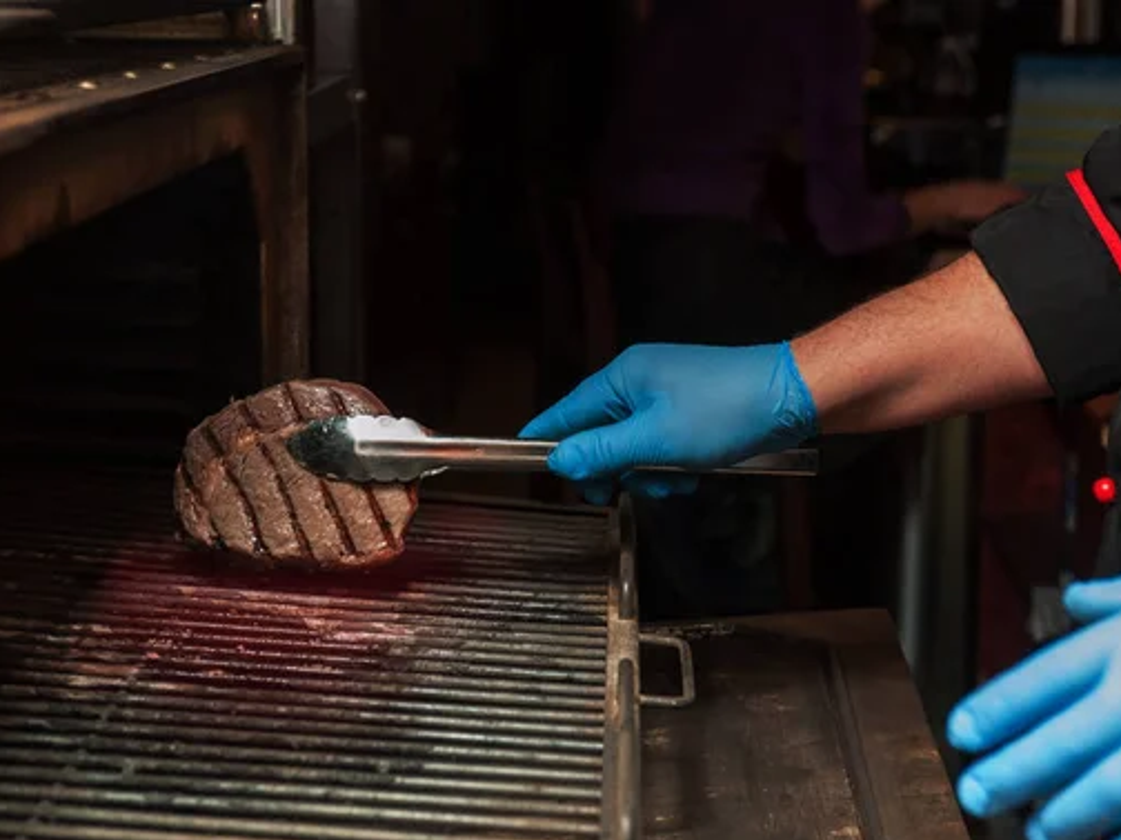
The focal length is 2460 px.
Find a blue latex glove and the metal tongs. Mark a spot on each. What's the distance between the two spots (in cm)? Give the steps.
Blue latex glove: pixel (677, 414), depth ≈ 135.3 cm
Metal tongs: pixel (434, 452), depth ≈ 132.1 cm
Gap in the image plane ≈ 13.3 cm
Depth gap = 135.3 - 132.1 = 3.2 cm
Total distance = √(gap in the image plane² + depth gap²) = √(13.3² + 3.2²) = 13.7 cm
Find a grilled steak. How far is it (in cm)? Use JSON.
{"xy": [283, 492], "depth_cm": 136.1}
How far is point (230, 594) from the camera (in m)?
1.332
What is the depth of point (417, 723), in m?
1.178
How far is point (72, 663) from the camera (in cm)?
123.3
